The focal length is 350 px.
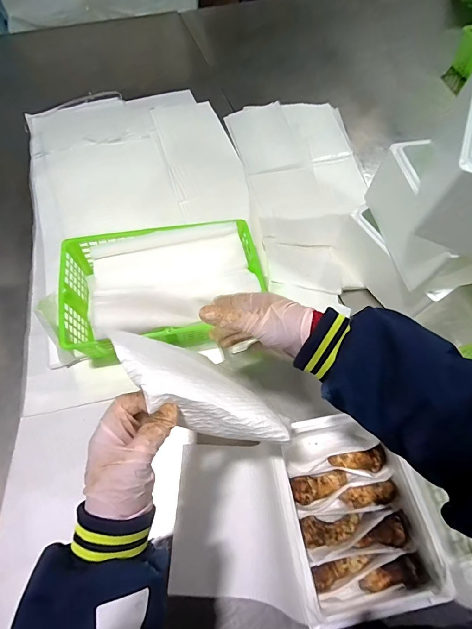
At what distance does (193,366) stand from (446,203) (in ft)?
1.20

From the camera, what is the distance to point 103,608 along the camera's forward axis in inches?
9.77

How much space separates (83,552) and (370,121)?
118.3cm

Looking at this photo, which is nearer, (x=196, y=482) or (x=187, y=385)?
(x=187, y=385)

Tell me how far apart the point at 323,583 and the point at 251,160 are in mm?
860

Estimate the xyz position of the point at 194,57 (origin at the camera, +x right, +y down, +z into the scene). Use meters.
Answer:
(-0.163, -1.001, 1.355)

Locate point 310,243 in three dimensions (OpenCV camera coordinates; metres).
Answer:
(0.165, -0.157, 0.769)

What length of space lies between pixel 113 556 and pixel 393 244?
1.951ft

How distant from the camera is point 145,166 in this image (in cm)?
85.9

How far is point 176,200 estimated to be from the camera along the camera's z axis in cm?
83.0

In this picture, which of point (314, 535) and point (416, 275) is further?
point (416, 275)

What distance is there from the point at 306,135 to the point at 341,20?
713 millimetres

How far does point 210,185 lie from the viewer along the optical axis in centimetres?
85.3

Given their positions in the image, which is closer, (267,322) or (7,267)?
(267,322)

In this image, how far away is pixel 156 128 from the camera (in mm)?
920

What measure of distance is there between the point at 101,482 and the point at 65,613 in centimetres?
8.4

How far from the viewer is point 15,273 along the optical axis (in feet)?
2.57

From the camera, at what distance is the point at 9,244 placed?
2.661ft

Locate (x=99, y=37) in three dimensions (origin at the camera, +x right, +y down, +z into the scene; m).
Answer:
(-0.501, -1.021, 1.282)

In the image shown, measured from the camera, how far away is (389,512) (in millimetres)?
460

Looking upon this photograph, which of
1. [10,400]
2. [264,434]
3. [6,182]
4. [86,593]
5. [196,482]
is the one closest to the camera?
[86,593]

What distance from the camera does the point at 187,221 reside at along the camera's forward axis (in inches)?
32.03

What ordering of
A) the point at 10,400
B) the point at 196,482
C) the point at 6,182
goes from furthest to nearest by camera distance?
the point at 6,182
the point at 10,400
the point at 196,482
